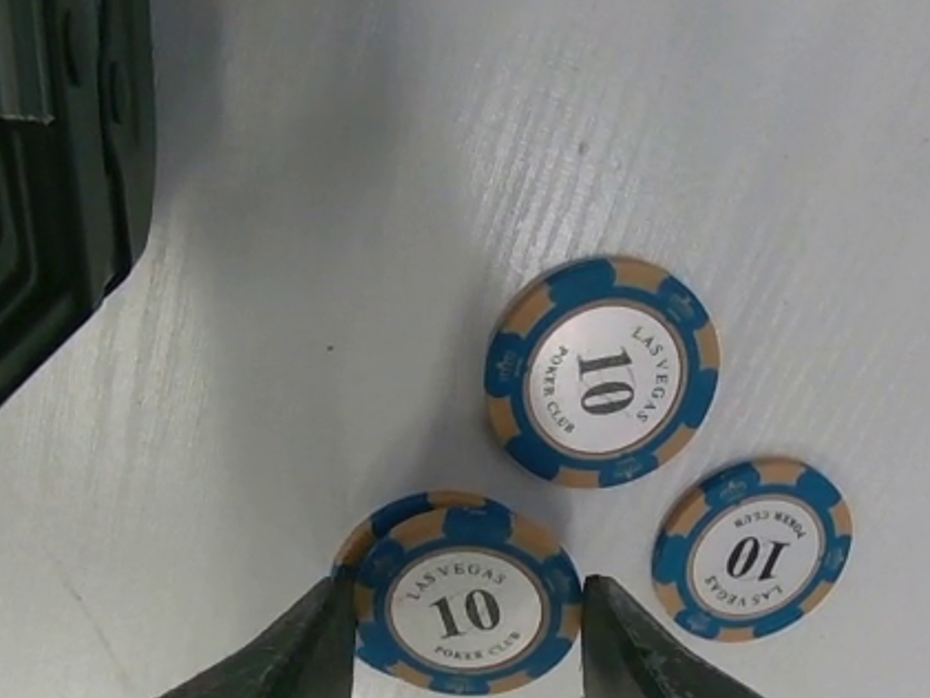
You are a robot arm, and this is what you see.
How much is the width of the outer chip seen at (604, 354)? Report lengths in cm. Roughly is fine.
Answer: 4 centimeters
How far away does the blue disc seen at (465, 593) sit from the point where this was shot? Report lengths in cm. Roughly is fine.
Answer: 15 centimeters
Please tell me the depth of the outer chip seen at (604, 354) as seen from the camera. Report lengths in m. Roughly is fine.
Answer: 0.14 meters
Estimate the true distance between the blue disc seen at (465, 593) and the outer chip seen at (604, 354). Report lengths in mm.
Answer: 46 millimeters
